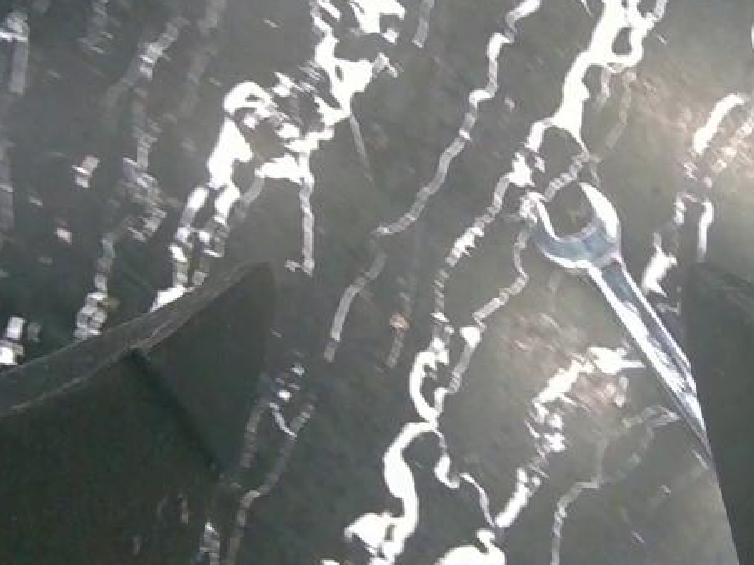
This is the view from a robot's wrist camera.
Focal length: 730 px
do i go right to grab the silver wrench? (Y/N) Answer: Y.
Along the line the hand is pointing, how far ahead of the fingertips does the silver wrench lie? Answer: ~7.9 cm.
